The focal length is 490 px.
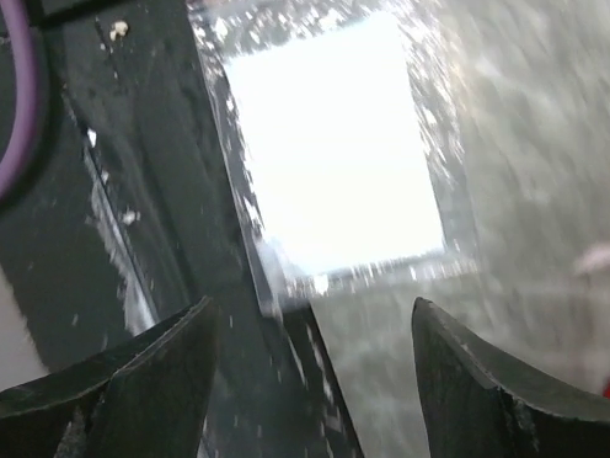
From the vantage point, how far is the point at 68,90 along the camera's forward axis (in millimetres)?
202

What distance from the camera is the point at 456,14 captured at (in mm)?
180

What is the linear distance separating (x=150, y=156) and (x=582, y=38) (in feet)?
0.561

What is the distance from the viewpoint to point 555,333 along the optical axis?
18.4cm

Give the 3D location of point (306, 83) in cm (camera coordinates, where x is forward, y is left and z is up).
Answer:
(18.9, -0.1, 5.6)

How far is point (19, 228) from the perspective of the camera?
0.684 ft

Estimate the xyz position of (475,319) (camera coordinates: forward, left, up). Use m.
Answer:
(0.188, -0.068, -0.036)

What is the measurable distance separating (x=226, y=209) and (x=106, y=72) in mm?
73

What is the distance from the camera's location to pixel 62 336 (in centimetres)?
21.1

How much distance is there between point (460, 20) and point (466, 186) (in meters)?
0.062

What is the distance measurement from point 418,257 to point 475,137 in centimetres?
5.1

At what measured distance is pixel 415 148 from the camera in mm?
184

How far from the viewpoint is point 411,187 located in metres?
0.186

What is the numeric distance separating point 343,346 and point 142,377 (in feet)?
0.386

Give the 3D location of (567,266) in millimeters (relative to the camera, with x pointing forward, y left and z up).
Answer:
(182, -102, -15)

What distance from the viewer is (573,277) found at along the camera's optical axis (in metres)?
0.182

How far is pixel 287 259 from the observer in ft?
0.643

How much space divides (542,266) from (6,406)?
0.177 meters
